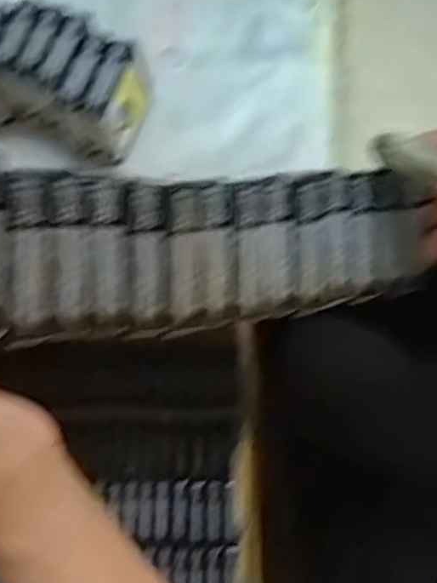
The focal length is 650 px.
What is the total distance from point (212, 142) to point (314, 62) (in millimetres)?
108

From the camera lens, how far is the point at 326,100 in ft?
1.77

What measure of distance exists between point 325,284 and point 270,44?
0.28m

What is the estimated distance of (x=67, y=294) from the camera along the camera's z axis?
0.29 m

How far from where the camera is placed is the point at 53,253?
281mm

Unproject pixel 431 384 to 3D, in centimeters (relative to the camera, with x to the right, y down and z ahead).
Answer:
(19.7, 8.5, 58.4)

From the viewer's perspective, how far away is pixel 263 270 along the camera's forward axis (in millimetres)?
334

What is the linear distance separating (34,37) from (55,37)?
0.65 inches

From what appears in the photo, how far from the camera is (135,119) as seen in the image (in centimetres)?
51.8

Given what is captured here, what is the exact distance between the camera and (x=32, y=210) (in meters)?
0.27

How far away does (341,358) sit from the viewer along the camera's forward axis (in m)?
0.60

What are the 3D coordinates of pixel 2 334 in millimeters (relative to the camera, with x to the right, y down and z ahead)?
(-88, 18, 274)

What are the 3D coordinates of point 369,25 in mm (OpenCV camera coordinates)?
(132, -229, 561)

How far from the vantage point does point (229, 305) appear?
1.079 ft

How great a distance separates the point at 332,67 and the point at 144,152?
0.564 feet

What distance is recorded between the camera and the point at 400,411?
589 mm

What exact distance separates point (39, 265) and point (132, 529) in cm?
54.5

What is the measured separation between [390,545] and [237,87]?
1.380ft
